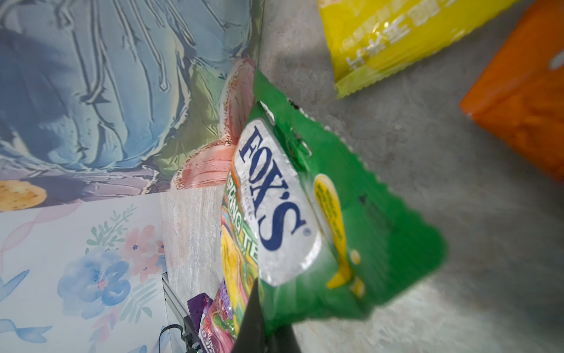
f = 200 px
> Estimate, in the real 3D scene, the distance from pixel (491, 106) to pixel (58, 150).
6.9 inches
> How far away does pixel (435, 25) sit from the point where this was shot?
3.0 inches
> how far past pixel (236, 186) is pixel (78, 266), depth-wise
13.5 inches
